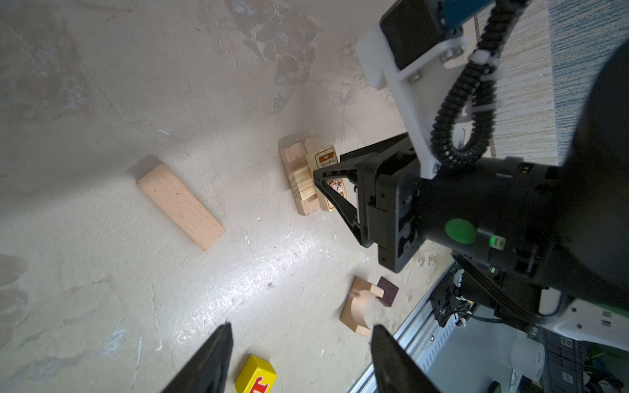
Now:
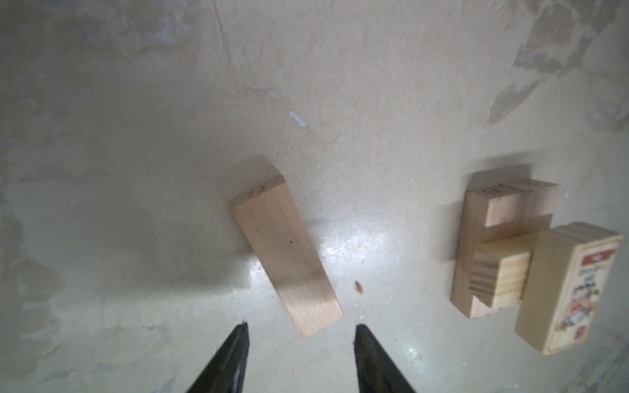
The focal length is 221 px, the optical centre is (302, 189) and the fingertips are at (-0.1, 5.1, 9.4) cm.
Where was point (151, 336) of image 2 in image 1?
[101, 287]
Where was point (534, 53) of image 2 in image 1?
[283, 77]
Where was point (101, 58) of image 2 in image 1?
[34, 123]
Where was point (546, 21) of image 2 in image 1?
[282, 63]
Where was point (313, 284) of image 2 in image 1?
[199, 215]
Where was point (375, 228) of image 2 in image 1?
[233, 181]
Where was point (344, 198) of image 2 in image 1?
[207, 168]
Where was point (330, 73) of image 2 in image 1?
[175, 106]
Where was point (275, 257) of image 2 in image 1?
[170, 204]
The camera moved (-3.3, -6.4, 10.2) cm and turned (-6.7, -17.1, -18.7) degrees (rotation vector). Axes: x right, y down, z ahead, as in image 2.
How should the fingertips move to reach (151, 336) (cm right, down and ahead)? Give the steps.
In image 1: (101, 287)
Lens distortion: small
With the camera's turn undone = (101, 287) rotated by (6.7, 17.1, 18.7) degrees = (189, 198)
Disparity in y = 198 - 336 = -138 px
Pixels from centre = 198 - 189 = 9 px
Depth = (focal length × move down - pixels from centre × move ahead) / disparity = (221 × (-6.4) - 9 × 10.2) / (-138) = (-1414.4 - 91.8) / (-138) = -1506.2 / (-138) = 10.9 cm
Right of the camera ≈ -7.4 cm
Down from the camera ≈ 6.8 cm
Offset = (right, down, depth) - fingertips = (-7.4, 6.8, 10.9) - (-0.1, 5.1, 9.4) = (-7.3, 1.7, 1.5) cm
Between the fingers? no
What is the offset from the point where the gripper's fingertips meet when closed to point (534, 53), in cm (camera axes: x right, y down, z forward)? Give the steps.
In image 1: (283, 77)
Lens distortion: small
With the camera's turn undone = (283, 77) rotated by (6.7, 17.1, 18.7) degrees = (396, 48)
Disparity in x = 396 - 534 = -138 px
Pixels from centre = 396 - 302 = 94 px
Depth = (focal length × move right - pixels from centre × move ahead) / disparity = (221 × (-3.3) - 94 × 10.2) / (-138) = (-729.3 - 958.8) / (-138) = -1688.1 / (-138) = 12.2 cm
Right of the camera ≈ 12.9 cm
Down from the camera ≈ -7.0 cm
Offset = (right, down, depth) - fingertips = (12.9, -7.0, 12.2) - (-0.1, 5.1, 9.4) = (13.0, -12.1, 2.8) cm
Between the fingers? no
